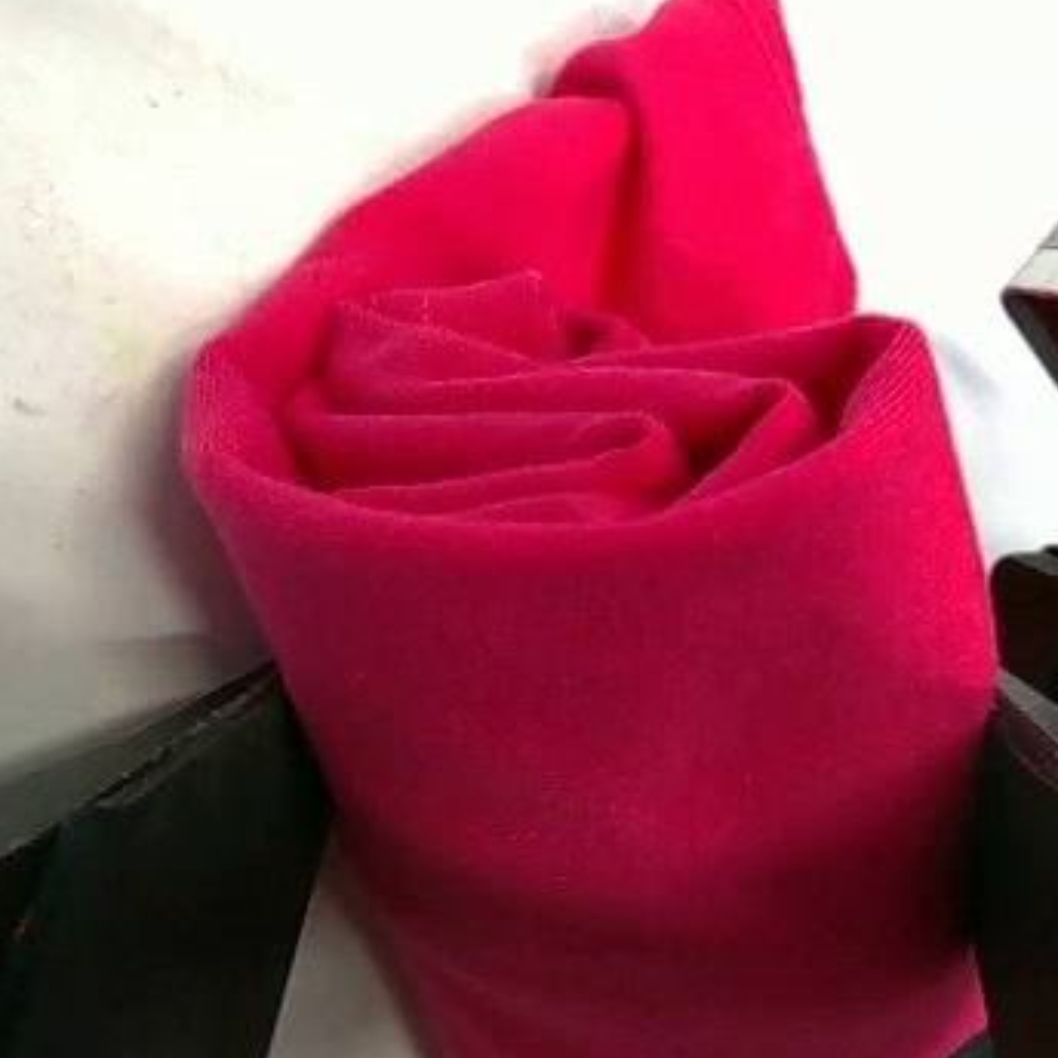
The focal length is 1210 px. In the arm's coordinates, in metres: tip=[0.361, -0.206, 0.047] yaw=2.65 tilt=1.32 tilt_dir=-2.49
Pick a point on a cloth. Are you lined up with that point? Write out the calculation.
Cloth: pixel (721, 748)
Spot straight below the gripper: (414, 685)
Offset right in the picture ≈ -0.024 m (measured in the arm's xy plane; from this camera angle, the point appears right of the landing spot)
Offset up in the picture ≈ -0.010 m
Picture right, in the arm's axes = (cos(yaw), sin(yaw)) = (cos(2.65), sin(2.65)) = (-0.882, 0.472)
Picture up, in the arm's axes = (-sin(yaw), cos(yaw)) = (-0.472, -0.882)
Move = offset right × picture right + offset up × picture up = -0.024 × (-0.882, 0.472) + (-0.010) × (-0.472, -0.882) = (0.026, -0.003) m
Target = tip + move = (0.361, -0.206) + (0.026, -0.003) = (0.387, -0.209) m
Distance to move = √(0.026² + (-0.003)²) = 0.026 m
Lined up (within 0.02 m)? 0.026 ≥ 0.02, so no
